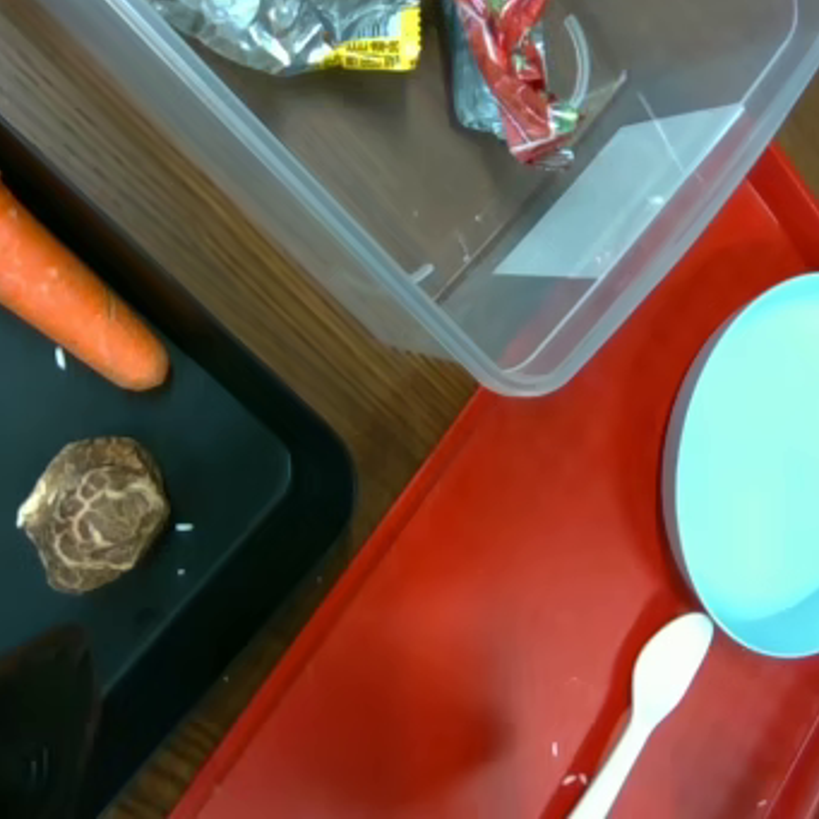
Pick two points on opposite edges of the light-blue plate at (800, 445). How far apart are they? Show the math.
True size ≈ 18.4 cm
Edges: (800, 277), (800, 654)
Size in pixels = 654 - 277 = 377 px
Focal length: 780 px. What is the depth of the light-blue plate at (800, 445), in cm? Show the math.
Distance from the camera = focal length * true size / size in pixels = 780 * 18.4 / 377 = 38.1 cm
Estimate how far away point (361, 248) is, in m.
0.183
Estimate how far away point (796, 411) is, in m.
0.389
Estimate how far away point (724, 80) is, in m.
0.265
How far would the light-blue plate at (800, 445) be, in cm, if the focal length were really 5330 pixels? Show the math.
Distance from the camera = focal length * true size / size in pixels = 5330 * 18.4 / 377 = 260.1 cm
